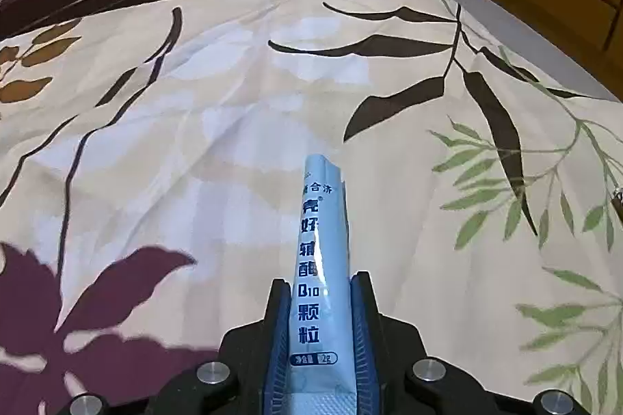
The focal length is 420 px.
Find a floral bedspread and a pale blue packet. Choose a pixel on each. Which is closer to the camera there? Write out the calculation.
Floral bedspread: pixel (68, 217), depth ~ 15.3 cm
Pale blue packet: pixel (322, 399), depth ~ 9.4 cm
Compare the depths: 9.4 < 15.3
Answer: pale blue packet
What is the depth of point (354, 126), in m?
0.185
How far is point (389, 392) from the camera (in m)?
0.074
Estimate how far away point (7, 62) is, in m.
0.284
